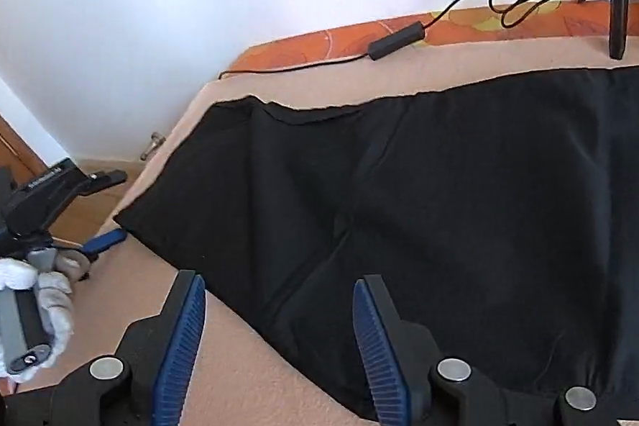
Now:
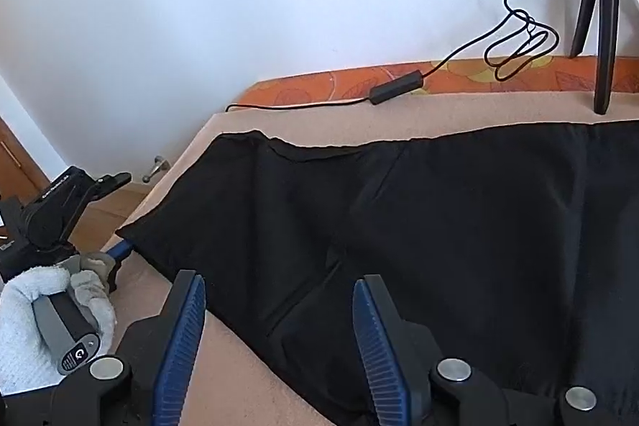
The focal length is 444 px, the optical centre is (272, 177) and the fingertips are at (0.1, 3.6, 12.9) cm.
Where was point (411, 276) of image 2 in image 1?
[426, 244]
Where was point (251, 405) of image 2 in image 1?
[260, 396]
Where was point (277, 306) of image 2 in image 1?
[282, 283]
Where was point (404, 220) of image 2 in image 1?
[414, 181]
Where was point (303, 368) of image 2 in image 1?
[315, 352]
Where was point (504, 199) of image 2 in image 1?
[523, 153]
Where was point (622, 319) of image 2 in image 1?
out of view
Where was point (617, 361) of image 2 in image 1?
out of view
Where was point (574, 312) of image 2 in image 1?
[610, 275]
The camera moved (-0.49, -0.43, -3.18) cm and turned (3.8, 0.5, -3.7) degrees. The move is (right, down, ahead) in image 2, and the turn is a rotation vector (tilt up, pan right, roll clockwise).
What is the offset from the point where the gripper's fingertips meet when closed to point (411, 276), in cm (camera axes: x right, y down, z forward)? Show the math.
Match in image 1: (426, 244)
Lens distortion: small
With the camera's turn undone = (426, 244) rotated by (-3.8, -0.5, 3.7) degrees = (418, 284)
Shift in y = 284 - 276 = 8 px, too small to triangulate
Estimated depth ≈ 30.5 cm
Right of the camera ≈ 10.1 cm
Down from the camera ≈ 7.2 cm
Offset = (right, down, depth) - fingertips = (10.1, 7.2, 30.5) - (0.1, 3.6, 12.9) = (10.0, 3.6, 17.6) cm
Between the fingers? no
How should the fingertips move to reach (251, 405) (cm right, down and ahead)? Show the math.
Match in image 1: (260, 396)
Lens distortion: too large to triangulate
Estimated depth ≈ 28.1 cm
Right of the camera ≈ -1.4 cm
Down from the camera ≈ 15.9 cm
Offset = (right, down, depth) - fingertips = (-1.4, 15.9, 28.1) - (0.1, 3.6, 12.9) = (-1.5, 12.3, 15.2) cm
Between the fingers? no
